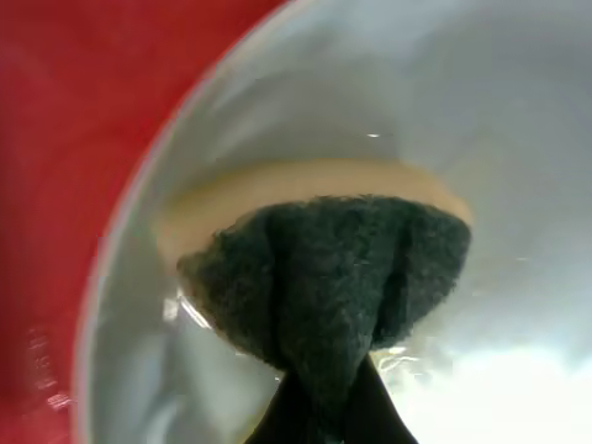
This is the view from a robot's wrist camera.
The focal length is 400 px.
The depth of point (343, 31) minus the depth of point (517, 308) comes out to -24 millimeters.
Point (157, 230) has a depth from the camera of 87 millimeters.
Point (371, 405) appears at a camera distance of 64 millimeters.
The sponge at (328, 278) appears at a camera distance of 73 millimeters.
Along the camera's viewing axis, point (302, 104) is 86 millimeters out.
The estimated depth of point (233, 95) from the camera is 83 millimeters.
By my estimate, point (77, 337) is 89 millimeters from the camera.
